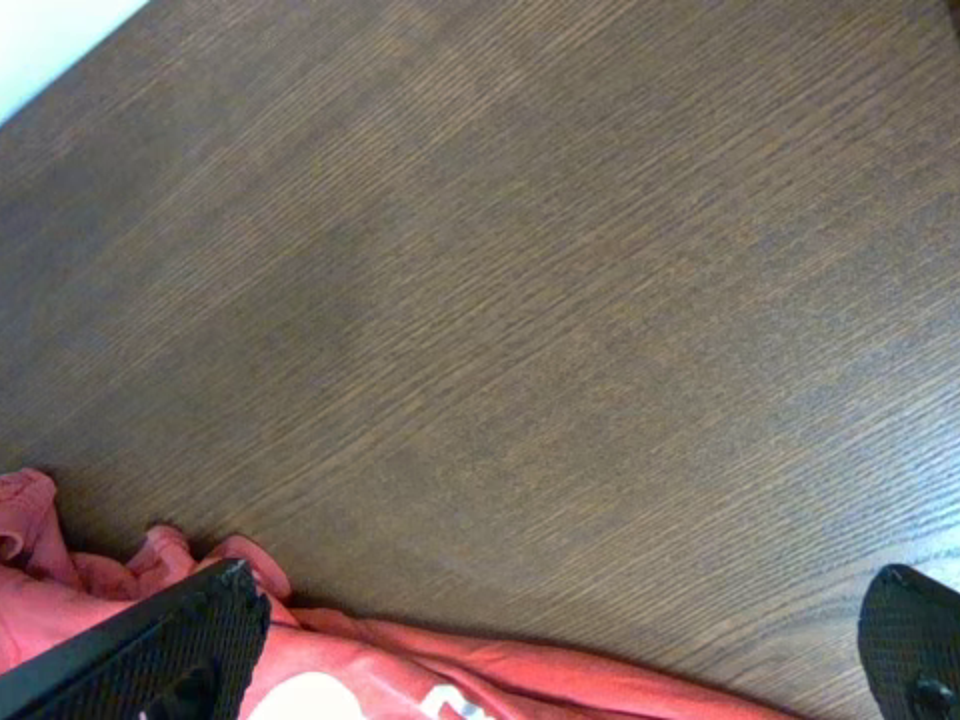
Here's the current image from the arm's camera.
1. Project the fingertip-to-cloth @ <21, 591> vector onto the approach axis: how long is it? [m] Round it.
0.14 metres
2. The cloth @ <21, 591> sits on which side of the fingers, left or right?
left
